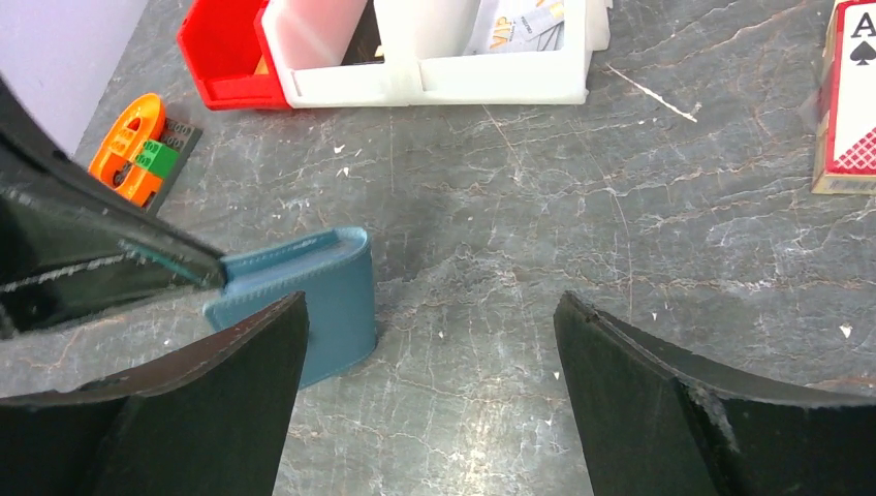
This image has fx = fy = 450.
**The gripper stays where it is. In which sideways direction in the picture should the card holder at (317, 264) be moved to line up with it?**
right

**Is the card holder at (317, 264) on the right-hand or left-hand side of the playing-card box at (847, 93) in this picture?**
left

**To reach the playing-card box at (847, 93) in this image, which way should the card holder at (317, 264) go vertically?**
up

